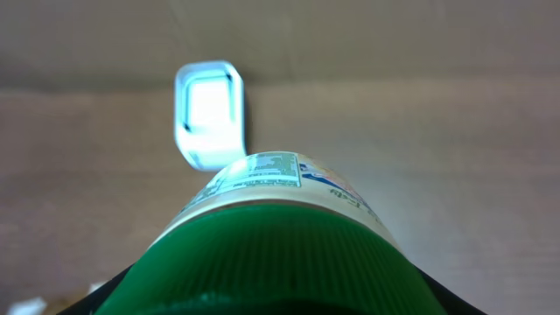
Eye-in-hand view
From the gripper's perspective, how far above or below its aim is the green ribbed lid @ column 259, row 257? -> 2.9 cm up
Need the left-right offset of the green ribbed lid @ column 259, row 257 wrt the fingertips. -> 0.3 cm to the left
